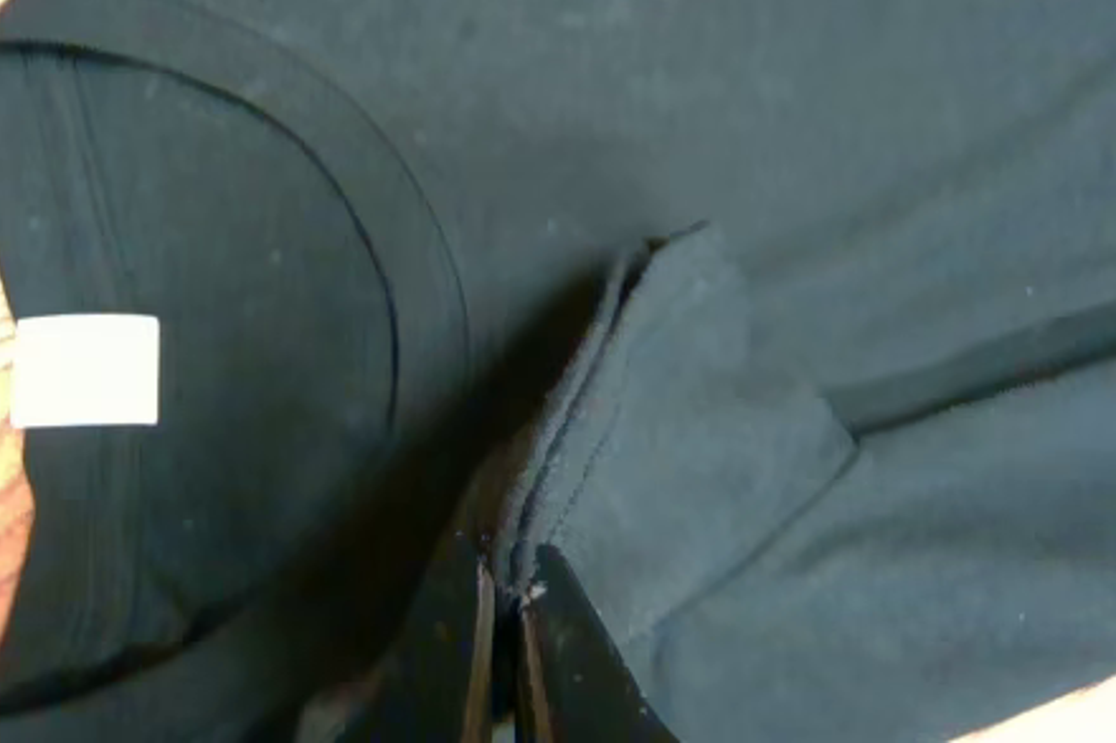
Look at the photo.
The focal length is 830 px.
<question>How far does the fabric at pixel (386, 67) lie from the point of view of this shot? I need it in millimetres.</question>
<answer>Estimated at 235mm.</answer>
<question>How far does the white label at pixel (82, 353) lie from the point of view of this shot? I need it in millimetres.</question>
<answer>Estimated at 212mm.</answer>
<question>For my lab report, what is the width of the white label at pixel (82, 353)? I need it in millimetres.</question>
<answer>Roughly 36mm.</answer>
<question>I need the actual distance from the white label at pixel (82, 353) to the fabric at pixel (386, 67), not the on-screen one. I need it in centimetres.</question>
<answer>11.2cm or so.</answer>
